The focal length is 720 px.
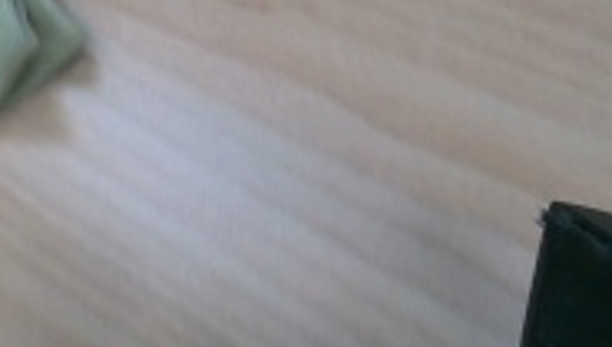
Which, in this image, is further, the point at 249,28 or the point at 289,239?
the point at 249,28

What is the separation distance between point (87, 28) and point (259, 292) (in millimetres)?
80

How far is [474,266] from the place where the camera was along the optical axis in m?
0.146

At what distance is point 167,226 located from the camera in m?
0.146

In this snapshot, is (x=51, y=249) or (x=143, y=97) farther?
(x=143, y=97)

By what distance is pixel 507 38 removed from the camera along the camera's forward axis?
0.175m

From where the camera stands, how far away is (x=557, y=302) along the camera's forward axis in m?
0.097

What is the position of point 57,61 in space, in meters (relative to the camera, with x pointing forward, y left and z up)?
(0.160, 0.057, 0.026)

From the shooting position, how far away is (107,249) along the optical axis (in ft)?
0.468

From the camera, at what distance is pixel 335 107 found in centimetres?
16.3

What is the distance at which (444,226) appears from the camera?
15.0 cm

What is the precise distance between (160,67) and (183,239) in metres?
0.045

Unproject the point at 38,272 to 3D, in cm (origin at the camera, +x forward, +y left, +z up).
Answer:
(13.9, 5.4, -2.0)

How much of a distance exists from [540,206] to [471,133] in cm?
2.1

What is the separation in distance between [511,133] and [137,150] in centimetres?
8.0

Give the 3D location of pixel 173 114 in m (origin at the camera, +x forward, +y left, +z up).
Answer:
(0.161, 0.030, 0.013)

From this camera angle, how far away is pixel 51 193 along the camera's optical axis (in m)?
0.148

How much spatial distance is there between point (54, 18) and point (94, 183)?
1.60 inches

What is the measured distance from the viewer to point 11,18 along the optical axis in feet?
0.494

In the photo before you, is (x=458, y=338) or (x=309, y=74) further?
(x=309, y=74)
